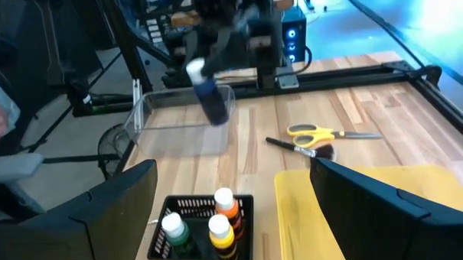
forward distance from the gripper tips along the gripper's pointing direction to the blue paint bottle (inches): 9.6
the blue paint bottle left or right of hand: left
